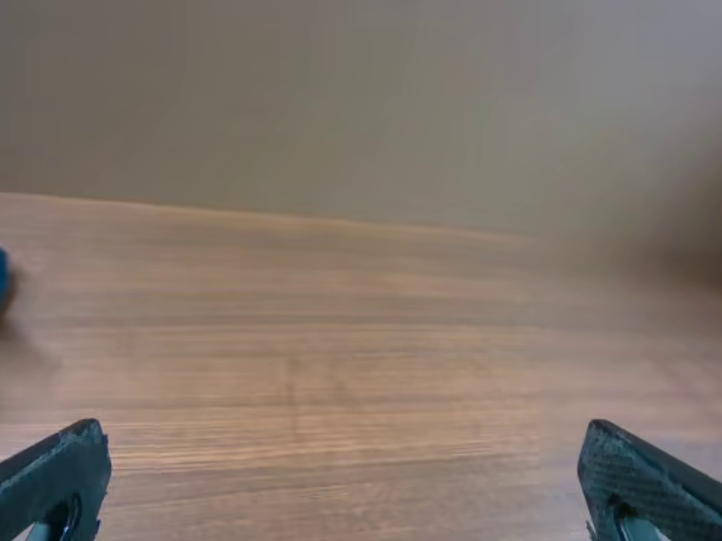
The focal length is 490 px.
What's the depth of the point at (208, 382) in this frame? approximately 347 mm
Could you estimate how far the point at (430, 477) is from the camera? approximately 315 mm
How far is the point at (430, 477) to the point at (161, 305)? approximately 258 mm
